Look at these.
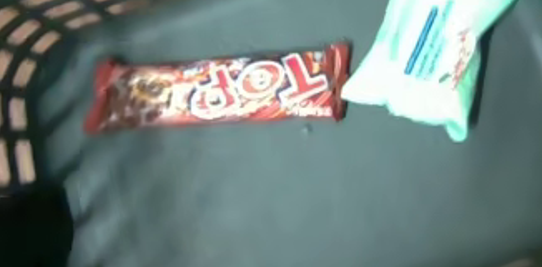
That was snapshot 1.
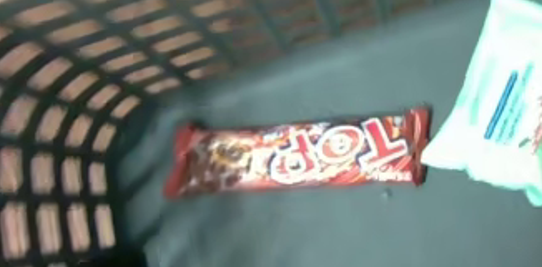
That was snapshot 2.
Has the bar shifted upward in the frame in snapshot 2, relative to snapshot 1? no
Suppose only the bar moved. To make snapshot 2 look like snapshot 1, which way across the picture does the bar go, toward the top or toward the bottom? toward the top
